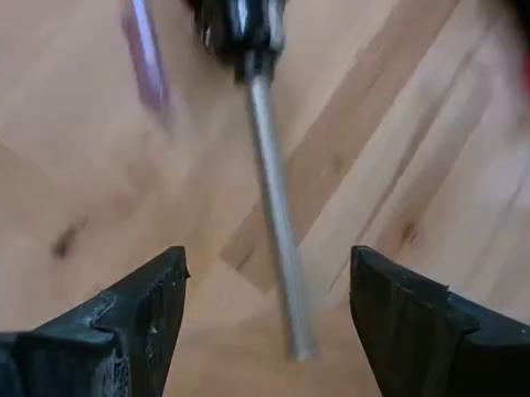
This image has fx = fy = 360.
Tell me the horizontal and vertical moves to align the end effector with the thin metal rod located at 294,297. Use a full sentence. -> Aiming the tool tip at the thin metal rod located at 294,297 without moving forward requires 1.1 in right and 3.4 in down.
Depth to the thin metal rod located at 294,297, please. Use a full sentence. -> The camera is separated from the thin metal rod located at 294,297 by 9.4 in.
